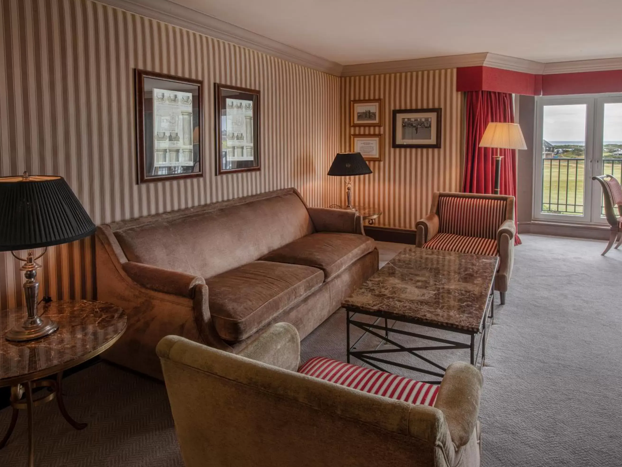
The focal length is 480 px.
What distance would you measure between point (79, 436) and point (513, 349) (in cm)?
264

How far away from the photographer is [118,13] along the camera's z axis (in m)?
3.15

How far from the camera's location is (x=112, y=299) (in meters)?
2.90

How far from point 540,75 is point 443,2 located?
3.36 m

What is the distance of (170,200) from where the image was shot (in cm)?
368

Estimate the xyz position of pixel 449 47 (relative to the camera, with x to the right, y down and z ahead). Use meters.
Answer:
(1.48, -1.99, 5.12)

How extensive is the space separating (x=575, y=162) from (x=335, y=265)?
15.5ft

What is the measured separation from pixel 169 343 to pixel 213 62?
3.12 meters

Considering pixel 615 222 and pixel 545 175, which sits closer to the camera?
pixel 615 222

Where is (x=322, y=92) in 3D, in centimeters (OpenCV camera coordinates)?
(14, -171, 584)

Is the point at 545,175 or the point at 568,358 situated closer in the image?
the point at 568,358

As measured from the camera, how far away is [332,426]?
3.88ft

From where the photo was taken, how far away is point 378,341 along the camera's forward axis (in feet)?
11.0

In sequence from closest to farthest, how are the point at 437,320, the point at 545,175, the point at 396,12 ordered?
the point at 437,320 → the point at 396,12 → the point at 545,175

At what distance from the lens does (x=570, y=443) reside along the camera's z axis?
2.21 meters

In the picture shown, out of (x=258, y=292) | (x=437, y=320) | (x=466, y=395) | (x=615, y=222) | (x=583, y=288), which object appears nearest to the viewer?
(x=466, y=395)

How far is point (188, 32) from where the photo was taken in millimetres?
3710

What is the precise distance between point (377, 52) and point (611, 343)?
3698mm

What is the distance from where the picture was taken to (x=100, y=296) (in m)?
2.98

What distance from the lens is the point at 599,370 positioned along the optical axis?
2.90 metres

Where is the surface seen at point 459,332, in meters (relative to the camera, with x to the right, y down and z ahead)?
(0.76, 0.50, 2.44)

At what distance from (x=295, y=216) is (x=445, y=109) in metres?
2.56
